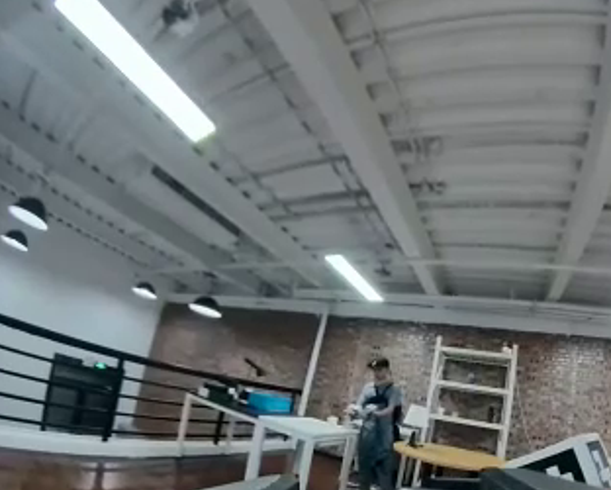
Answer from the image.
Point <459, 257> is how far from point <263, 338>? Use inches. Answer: About 167.2 in.
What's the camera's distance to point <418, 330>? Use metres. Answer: About 4.383 m.
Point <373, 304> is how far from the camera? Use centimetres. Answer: About 506.6 cm.
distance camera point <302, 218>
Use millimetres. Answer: About 3953 mm.
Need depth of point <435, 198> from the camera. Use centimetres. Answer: About 279.7 cm.
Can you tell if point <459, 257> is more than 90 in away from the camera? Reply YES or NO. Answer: YES.
